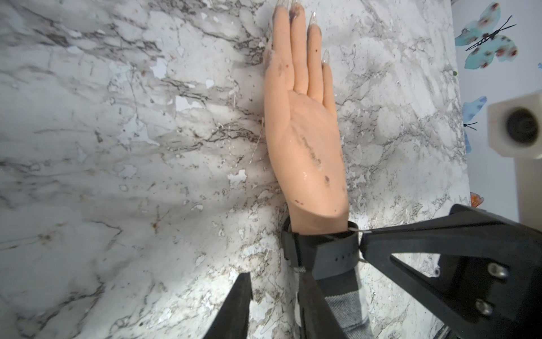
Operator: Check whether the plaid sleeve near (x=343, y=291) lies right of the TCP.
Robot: yep
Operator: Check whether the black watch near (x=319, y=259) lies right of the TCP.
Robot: yep
